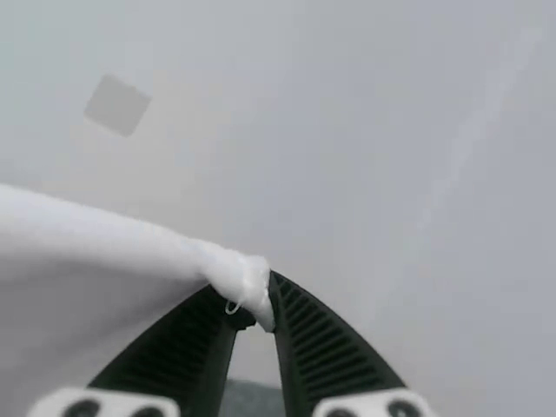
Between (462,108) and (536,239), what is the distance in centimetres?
22.8

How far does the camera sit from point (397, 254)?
67.7 centimetres

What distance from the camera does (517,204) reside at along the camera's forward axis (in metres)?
0.585

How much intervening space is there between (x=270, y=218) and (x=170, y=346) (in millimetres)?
497

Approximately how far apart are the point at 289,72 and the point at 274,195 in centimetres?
17.5

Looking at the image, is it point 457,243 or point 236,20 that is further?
point 457,243

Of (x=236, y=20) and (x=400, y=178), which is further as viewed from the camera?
(x=400, y=178)

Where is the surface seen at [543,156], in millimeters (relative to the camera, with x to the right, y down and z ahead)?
(373, -76, 571)

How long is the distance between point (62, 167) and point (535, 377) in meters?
0.693

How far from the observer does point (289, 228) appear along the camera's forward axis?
60.4 cm

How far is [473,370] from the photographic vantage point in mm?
599

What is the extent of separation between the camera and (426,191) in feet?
2.150

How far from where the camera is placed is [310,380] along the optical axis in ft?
0.281

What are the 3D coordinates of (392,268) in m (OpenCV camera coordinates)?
(0.183, 0.104, 0.679)

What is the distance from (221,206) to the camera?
0.563 metres

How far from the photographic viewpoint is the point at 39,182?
486 mm

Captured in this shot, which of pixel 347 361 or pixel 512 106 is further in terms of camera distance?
pixel 512 106

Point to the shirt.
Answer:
[105, 253]
